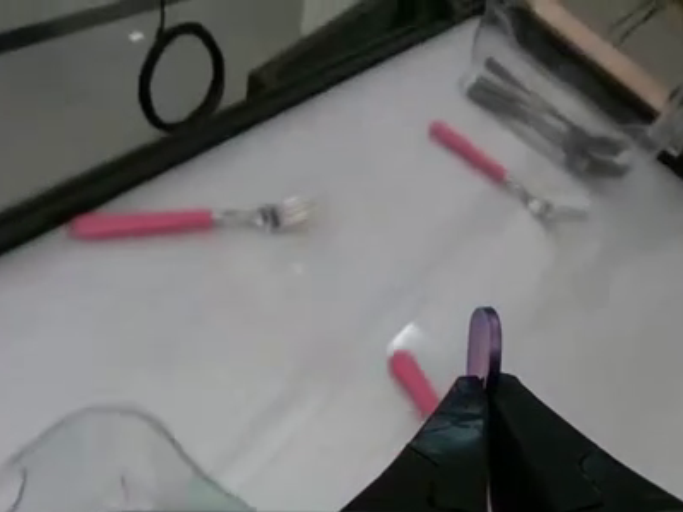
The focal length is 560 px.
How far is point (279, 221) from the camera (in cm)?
46.7
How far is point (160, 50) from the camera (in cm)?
130.1
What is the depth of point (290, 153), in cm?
51.1
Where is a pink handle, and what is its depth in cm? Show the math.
Position in the image: (442, 130)
Opposite edges: (432, 125), (506, 178)
Apparent size = √((506 - 432)² + (178 - 125)²) = 91 px
Physical size ≈ 9.7 cm
Distance from the camera = focal length · physical size / apparent size = 560 · 9.7 / 91 = 59.7 cm
